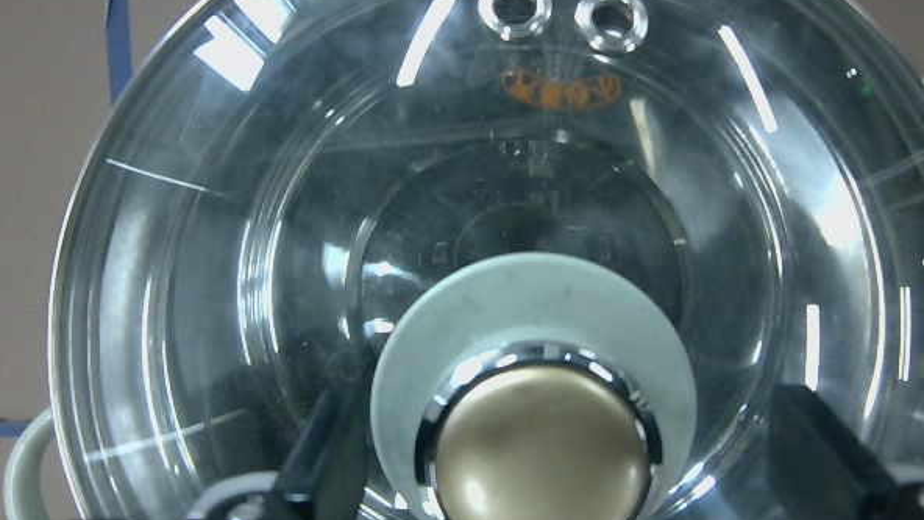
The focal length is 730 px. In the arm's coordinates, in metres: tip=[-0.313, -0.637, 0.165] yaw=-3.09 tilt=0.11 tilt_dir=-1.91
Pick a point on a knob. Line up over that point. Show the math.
Knob: pixel (540, 466)
Spot straight below the gripper: (564, 415)
Offset right in the image ≈ -0.007 m
Offset up in the image ≈ 0.002 m
Image right, in the arm's axes = (cos(yaw), sin(yaw)) = (cos(-3.09), sin(-3.09)) = (-0.999, -0.052)
Image up, in the arm's axes = (-sin(yaw), cos(yaw)) = (0.052, -0.999)
Move = offset right × image right + offset up × image up = -0.007 × (-0.999, -0.052) + 0.002 × (0.052, -0.999) = (0.007, -0.002) m
New position = tip + move = (-0.313, -0.637) + (0.007, -0.002) = (-0.306, -0.639) m
Distance to move = √(0.007² + (-0.002)²) = 0.007 m
Lined up already (within 0.02 m)? 0.007 < 0.02, so yes
